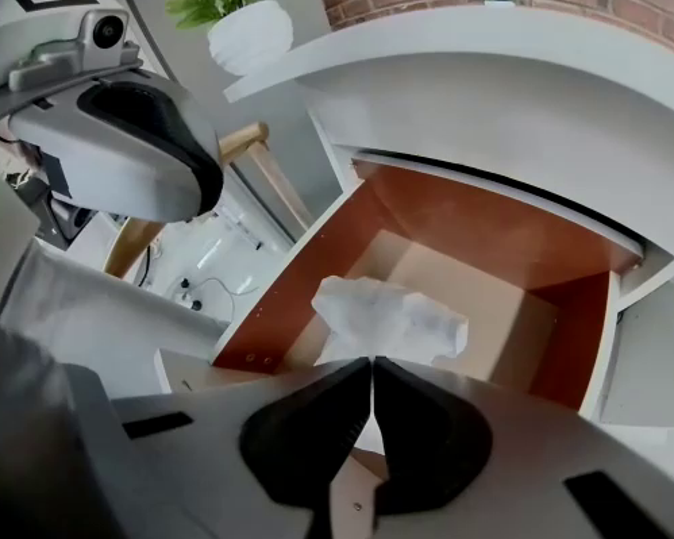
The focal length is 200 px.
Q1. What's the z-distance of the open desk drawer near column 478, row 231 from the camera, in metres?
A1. 0.174 m

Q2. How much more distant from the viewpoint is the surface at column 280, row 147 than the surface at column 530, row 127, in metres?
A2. 0.495 m

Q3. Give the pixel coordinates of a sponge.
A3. not visible

